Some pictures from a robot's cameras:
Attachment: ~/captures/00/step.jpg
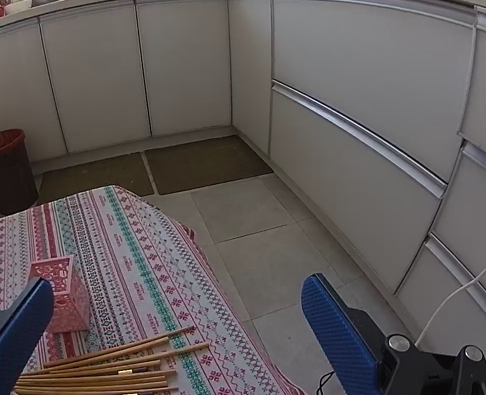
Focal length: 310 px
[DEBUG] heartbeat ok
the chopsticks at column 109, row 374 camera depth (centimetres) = 34.7
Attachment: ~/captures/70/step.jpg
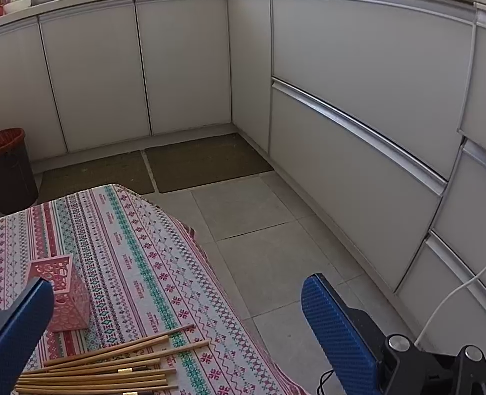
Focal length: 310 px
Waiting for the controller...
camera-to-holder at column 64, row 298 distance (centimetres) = 35.1
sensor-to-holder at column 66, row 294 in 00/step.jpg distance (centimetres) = 34.6
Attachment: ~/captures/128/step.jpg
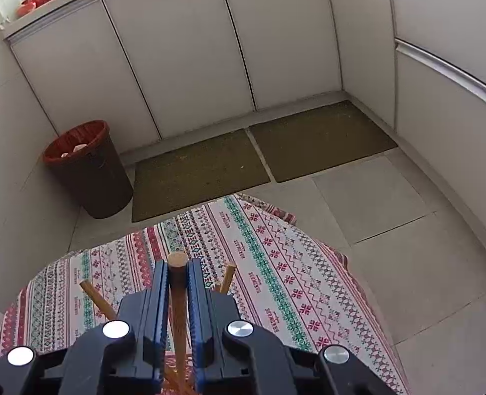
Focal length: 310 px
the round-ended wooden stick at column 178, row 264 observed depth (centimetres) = 11.3
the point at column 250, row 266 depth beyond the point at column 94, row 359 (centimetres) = 42.8
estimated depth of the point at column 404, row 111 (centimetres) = 85.5
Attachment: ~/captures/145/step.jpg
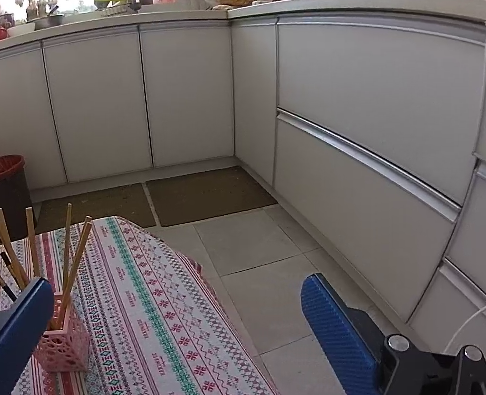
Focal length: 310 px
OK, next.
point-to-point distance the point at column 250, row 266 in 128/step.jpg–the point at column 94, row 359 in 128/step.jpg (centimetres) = 43.6
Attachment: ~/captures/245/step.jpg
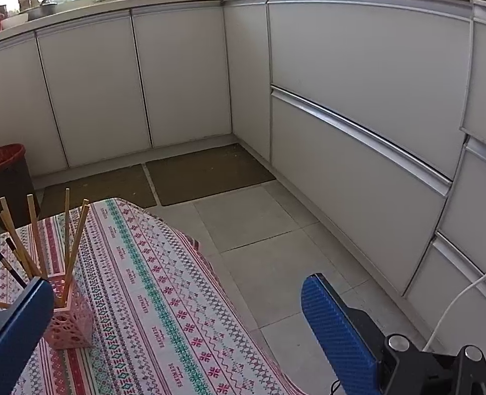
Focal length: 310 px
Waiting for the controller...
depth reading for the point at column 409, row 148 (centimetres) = 58.3
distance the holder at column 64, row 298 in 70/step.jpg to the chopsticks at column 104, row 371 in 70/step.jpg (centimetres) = 12.0
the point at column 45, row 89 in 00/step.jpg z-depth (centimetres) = 103.4
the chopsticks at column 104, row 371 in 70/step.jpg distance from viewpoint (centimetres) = 34.7
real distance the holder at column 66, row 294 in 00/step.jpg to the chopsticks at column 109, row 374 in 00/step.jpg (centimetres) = 13.0
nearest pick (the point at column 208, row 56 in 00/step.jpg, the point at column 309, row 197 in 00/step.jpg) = point at column 309, row 197 in 00/step.jpg
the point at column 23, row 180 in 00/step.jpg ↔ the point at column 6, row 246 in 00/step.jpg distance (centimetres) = 61.5
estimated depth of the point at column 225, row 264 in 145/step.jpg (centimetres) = 96.2
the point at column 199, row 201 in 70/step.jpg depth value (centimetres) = 112.3
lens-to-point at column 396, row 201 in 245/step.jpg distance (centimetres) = 65.2
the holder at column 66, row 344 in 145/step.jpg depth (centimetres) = 31.1
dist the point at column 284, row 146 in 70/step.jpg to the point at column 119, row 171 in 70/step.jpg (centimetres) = 70.9
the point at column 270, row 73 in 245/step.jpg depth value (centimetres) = 101.7
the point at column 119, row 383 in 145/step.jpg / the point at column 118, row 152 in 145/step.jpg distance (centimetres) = 110.3
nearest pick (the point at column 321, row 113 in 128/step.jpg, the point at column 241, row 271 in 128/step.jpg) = point at column 241, row 271 in 128/step.jpg
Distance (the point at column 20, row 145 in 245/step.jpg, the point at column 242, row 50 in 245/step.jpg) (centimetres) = 99.0
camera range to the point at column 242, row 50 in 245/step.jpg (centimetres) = 115.2
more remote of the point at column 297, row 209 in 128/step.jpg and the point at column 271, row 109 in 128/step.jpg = point at column 271, row 109 in 128/step.jpg
